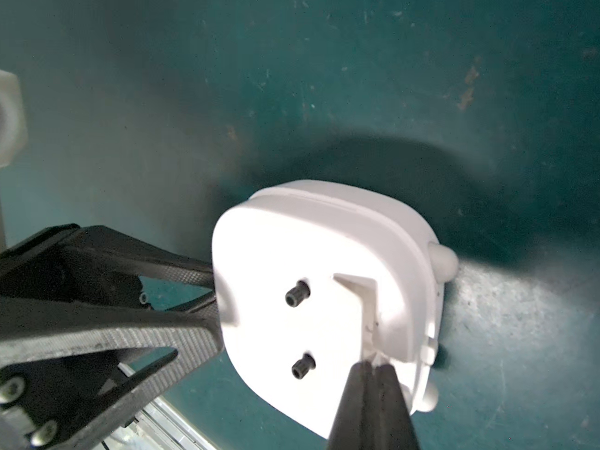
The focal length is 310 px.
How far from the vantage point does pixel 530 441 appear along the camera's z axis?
0.120m

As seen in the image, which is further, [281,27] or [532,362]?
[281,27]

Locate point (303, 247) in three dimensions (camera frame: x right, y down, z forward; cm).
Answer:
(0.2, 0.7, 10.7)

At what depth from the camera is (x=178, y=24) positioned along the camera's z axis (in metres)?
0.172

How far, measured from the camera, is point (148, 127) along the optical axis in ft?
0.703

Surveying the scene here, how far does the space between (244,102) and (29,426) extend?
5.48 inches

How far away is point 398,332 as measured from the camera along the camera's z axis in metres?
0.094

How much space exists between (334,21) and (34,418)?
171 millimetres

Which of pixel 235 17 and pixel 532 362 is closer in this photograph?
pixel 532 362

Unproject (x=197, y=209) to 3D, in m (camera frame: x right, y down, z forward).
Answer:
(-0.060, -0.010, 0.207)

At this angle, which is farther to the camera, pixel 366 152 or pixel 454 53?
pixel 366 152

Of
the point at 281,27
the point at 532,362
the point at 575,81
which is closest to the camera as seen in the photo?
the point at 575,81

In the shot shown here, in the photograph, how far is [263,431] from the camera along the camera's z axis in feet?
0.787

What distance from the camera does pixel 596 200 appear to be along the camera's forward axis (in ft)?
0.273

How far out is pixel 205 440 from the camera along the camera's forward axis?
0.299m

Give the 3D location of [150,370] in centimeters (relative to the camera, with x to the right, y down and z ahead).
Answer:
(-5.8, 5.4, 14.3)

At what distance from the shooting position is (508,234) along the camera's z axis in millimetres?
102

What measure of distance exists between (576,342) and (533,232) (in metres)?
0.042

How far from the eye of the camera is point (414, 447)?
2.43 inches

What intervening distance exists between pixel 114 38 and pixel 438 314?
234mm

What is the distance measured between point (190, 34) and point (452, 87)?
0.136m

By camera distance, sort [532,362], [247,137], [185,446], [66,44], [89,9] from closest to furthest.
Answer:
1. [532,362]
2. [247,137]
3. [89,9]
4. [66,44]
5. [185,446]

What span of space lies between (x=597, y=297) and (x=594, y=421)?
0.049 metres
